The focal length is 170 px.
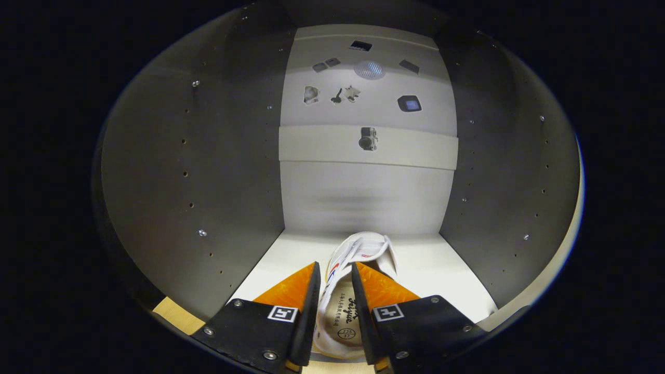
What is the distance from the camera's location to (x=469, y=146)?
21.9 centimetres

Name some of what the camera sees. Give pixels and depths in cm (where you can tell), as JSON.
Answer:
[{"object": "horizontal back rail", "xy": [322, 145], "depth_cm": 28.8}, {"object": "white floor panel", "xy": [442, 270], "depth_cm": 20.3}, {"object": "pale grey shoe cabinet", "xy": [363, 191], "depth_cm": 30.7}, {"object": "white canvas shoe", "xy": [358, 254]}]

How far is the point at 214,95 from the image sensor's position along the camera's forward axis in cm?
10.8

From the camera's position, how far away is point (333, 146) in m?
0.29

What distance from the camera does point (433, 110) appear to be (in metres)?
0.25

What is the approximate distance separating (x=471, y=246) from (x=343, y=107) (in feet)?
1.15

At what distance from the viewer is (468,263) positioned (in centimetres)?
19.6

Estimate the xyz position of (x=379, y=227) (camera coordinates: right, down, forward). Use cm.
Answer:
(8.5, 7.7, 32.7)

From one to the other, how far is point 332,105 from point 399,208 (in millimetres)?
252

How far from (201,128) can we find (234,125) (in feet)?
0.18

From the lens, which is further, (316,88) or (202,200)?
(316,88)

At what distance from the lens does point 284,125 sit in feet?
0.92

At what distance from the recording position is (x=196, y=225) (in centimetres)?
11.5

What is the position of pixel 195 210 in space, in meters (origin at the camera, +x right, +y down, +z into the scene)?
(-0.129, 0.017, 0.115)

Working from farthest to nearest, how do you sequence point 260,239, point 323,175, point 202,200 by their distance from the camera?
point 323,175 > point 260,239 > point 202,200

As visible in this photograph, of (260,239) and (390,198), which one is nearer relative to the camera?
(260,239)

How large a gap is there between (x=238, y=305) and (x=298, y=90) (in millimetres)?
355

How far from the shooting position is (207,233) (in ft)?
0.42
